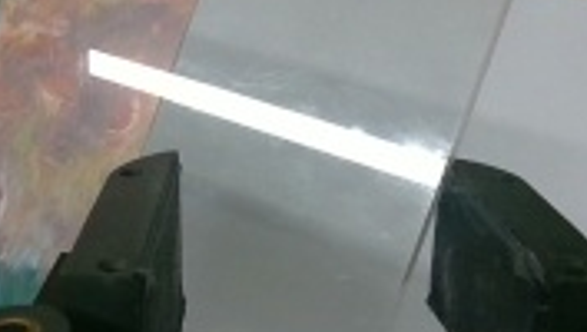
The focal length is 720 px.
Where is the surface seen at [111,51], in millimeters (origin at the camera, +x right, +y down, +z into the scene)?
(-30, -19, 115)

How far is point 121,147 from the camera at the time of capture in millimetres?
111

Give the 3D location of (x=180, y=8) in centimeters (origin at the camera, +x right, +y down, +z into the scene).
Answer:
(-1.7, -2.4, 10.8)

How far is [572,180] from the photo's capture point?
0.839 feet

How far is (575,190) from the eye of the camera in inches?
9.99

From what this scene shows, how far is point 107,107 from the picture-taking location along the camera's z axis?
0.115 metres

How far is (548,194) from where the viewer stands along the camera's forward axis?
25.4 centimetres

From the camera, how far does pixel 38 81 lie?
0.409 feet

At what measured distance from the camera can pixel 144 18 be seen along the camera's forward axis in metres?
0.112

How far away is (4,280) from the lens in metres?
0.123

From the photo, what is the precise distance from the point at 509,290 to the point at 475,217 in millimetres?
11

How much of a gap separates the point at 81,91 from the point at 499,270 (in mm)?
74

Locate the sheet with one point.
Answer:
[326,21]
